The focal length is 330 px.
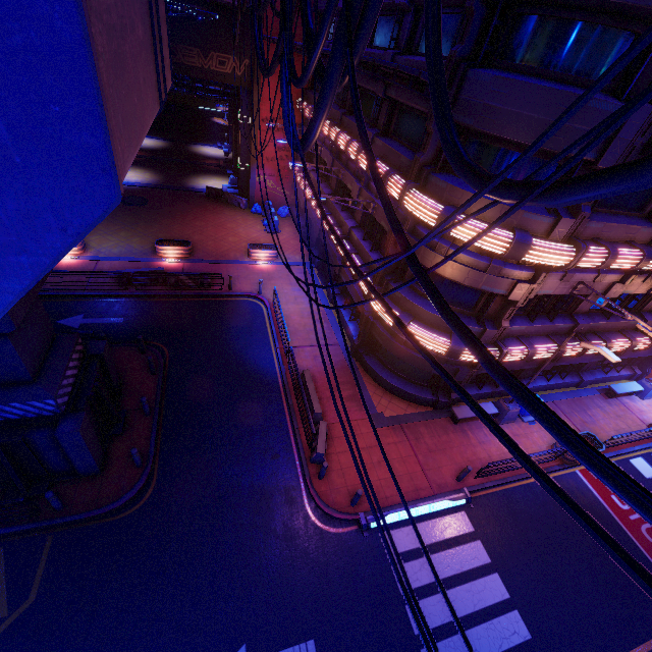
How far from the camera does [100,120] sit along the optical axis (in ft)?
11.2

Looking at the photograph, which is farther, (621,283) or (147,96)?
(621,283)

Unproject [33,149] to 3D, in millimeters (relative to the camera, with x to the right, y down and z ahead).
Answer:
(-3081, -1860, 3430)

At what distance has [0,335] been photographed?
8047 mm

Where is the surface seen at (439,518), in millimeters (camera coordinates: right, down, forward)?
(4429, 7488, 12711)

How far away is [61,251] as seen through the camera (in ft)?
13.6

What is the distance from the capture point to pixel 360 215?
18281 millimetres

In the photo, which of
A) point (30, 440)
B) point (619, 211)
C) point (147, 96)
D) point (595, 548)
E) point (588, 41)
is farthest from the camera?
point (595, 548)

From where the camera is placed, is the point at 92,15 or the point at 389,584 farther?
the point at 389,584

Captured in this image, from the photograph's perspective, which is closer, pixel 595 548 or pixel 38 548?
pixel 38 548

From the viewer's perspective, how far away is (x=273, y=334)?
1855 centimetres

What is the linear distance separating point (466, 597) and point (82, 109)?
1537 centimetres

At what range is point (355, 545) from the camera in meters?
11.4

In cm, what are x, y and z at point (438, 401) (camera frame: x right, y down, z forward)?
(558, 377, 1617)

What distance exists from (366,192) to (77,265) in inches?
700

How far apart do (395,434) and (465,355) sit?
4.85m

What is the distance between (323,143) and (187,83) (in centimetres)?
1550

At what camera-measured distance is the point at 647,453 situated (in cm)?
1730

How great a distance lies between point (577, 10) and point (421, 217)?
6052 mm

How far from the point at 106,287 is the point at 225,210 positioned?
46.9 ft

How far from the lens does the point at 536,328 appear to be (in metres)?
14.4

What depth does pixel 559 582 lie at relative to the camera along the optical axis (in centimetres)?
1179

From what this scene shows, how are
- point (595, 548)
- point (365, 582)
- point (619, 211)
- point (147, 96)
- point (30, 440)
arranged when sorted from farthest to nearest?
point (595, 548) → point (619, 211) → point (365, 582) → point (30, 440) → point (147, 96)
